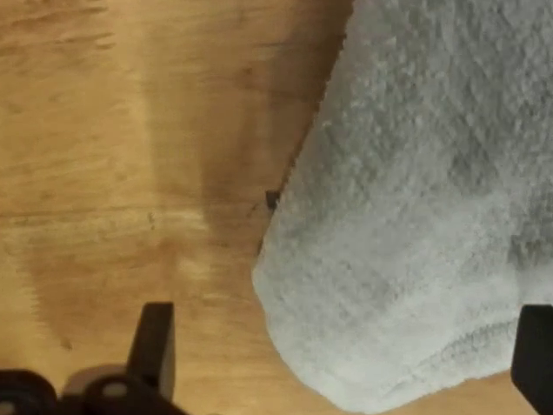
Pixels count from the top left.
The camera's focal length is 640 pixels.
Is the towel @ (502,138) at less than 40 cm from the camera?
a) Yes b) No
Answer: a
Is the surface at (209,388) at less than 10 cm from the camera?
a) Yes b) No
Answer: b
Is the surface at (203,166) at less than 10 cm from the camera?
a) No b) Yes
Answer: a
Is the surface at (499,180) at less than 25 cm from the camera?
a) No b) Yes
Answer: b
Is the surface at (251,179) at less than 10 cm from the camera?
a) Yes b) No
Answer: b
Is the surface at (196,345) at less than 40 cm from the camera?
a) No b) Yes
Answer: b
